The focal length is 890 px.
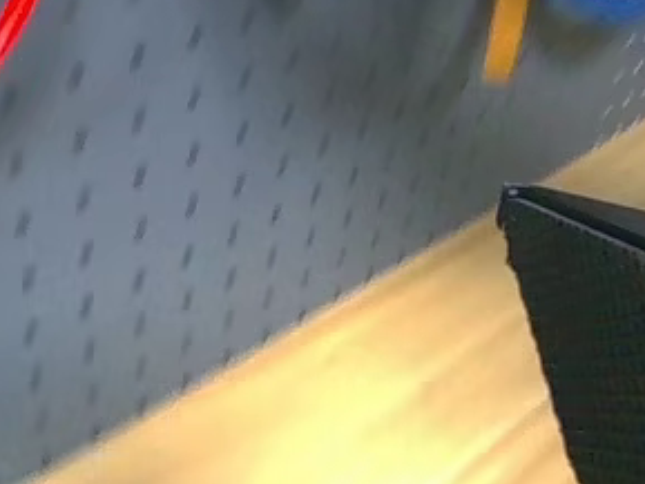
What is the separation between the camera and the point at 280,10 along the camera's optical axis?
0.308 m

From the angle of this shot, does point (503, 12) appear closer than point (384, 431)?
Yes

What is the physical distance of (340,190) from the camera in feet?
1.287

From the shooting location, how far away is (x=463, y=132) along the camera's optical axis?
1.451 ft

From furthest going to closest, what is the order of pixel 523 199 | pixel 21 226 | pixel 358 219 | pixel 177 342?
pixel 358 219 → pixel 177 342 → pixel 21 226 → pixel 523 199

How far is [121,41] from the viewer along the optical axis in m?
0.265

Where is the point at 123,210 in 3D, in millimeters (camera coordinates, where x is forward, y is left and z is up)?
(305, 69, 11)

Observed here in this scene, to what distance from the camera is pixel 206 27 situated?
28.7 cm

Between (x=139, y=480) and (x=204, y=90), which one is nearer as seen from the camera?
(x=204, y=90)

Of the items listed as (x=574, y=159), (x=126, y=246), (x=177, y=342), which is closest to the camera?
(x=126, y=246)

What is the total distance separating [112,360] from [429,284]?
6.92 inches

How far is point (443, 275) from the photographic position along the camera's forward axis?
1.507 feet

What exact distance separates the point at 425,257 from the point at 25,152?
25.2 cm

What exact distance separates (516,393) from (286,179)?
14.2 cm

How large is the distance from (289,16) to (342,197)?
0.344 ft

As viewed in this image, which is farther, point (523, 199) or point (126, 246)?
point (126, 246)

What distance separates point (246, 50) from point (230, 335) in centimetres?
13.5

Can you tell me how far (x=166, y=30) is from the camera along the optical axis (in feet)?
0.905

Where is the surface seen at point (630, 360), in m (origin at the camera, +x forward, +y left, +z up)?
(0.088, -0.028, -0.010)

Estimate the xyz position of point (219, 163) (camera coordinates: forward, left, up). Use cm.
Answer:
(32.8, 3.8, 2.9)

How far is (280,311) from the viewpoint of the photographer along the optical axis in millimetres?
405

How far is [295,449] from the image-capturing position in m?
0.373

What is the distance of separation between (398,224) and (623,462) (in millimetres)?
351
